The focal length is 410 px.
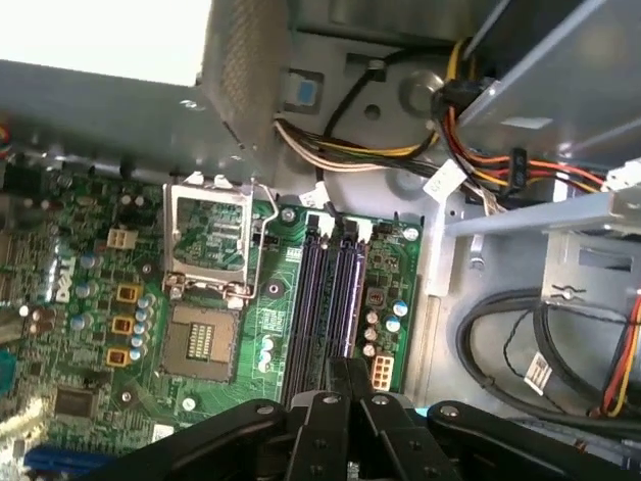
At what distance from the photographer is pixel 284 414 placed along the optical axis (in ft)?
0.35

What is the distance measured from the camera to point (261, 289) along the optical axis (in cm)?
23.5

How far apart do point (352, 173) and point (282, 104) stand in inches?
2.29

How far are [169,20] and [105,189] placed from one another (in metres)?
0.17

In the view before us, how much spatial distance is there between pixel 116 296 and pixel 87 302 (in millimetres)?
23

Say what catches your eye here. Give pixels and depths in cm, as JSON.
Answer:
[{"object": "open processor socket", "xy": [205, 338], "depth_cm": 23.3}, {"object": "drive cage", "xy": [562, 79], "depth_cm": 13.9}]

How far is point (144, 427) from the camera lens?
0.761 ft

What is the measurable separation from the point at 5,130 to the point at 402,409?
0.20 meters

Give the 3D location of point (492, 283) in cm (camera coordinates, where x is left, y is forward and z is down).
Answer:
(-10.7, 25.1, 2.7)

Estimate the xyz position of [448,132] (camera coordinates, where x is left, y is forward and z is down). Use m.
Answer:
(-0.063, 0.199, -0.053)

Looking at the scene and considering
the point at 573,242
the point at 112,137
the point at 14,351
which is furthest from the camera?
the point at 14,351

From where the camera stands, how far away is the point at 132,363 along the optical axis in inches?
9.16

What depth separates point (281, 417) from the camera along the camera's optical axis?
0.10 metres

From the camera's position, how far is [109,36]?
0.09 metres

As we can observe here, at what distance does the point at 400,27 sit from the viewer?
0.23m

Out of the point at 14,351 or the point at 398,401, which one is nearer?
the point at 398,401

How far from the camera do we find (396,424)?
0.329ft

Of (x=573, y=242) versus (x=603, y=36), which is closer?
(x=603, y=36)
